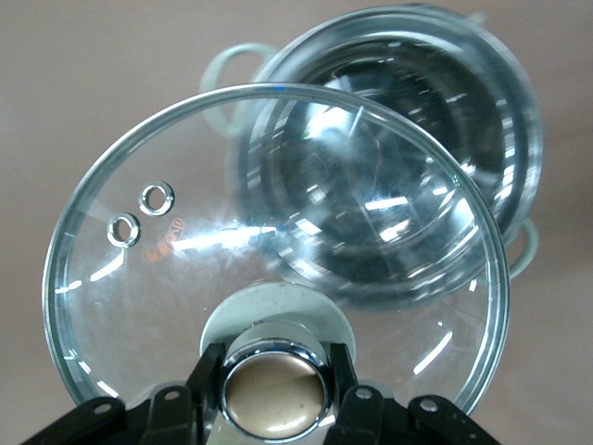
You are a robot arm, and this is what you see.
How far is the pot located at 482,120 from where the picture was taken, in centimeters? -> 29.7 cm
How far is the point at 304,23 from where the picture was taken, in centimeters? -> 36.7 cm
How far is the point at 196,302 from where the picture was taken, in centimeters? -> 21.8 cm
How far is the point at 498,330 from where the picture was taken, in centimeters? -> 20.6 cm
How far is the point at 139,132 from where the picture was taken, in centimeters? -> 19.2 cm
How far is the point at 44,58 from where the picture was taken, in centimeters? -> 38.6 cm
